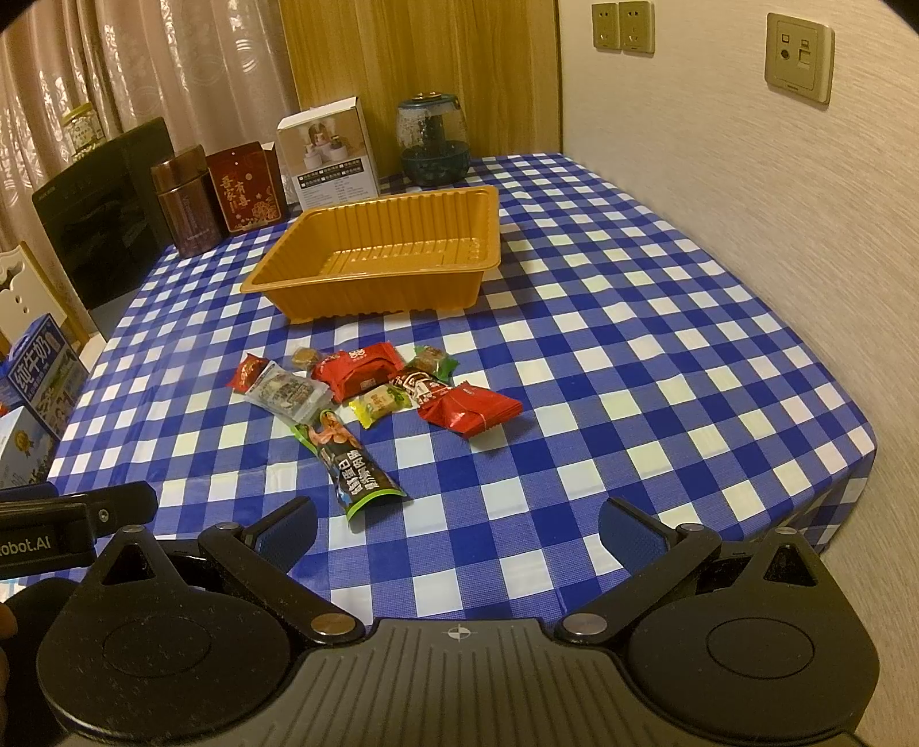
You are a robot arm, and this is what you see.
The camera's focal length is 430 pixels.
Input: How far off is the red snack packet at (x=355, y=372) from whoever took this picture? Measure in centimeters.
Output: 35.7 cm
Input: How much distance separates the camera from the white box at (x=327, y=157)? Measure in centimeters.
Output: 59.1 cm
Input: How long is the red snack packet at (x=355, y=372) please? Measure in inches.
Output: 2.7 in
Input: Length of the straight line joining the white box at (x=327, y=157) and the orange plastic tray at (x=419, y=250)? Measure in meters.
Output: 0.259 m
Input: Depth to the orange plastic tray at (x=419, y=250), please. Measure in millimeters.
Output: 534 mm
